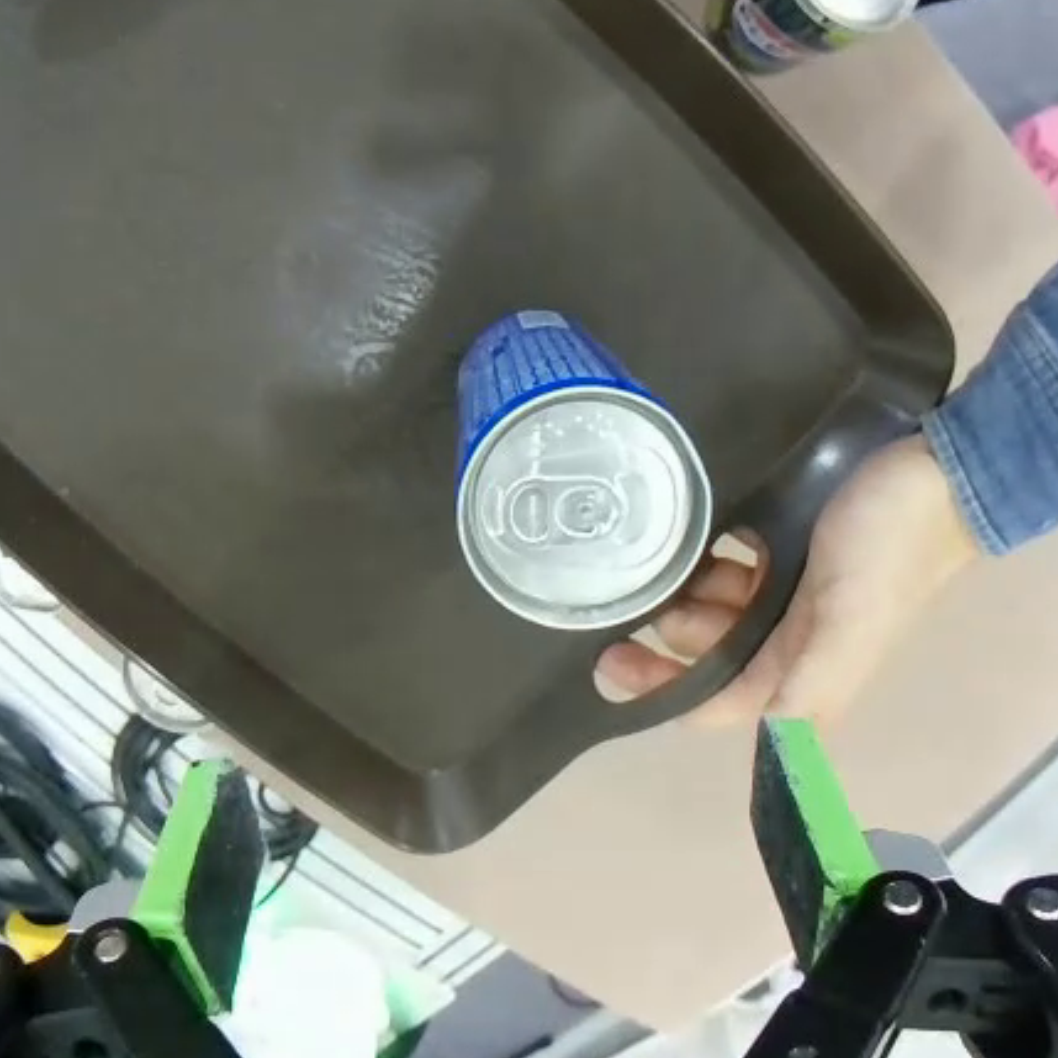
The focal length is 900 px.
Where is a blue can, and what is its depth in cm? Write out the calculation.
Position in the image: (575, 499)
Edge pixels: (457, 471), (706, 471)
Span in the image = 706 - 457 = 249 px
Real span ≈ 5.0 cm
Distance = focal length * real span / span in the image = 900 * 5.0 / 249 = 18.1 cm
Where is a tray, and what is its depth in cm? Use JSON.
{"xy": [154, 274], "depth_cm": 27.9}
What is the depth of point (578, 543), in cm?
18.2
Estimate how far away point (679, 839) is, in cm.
58.1
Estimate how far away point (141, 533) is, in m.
0.315
